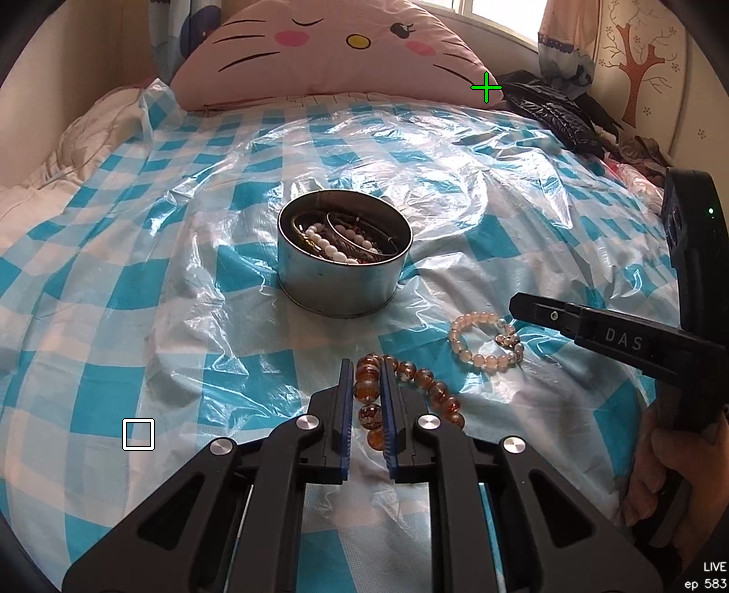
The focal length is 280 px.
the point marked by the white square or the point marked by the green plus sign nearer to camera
the point marked by the white square

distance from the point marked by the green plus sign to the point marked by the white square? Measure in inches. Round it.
44 in

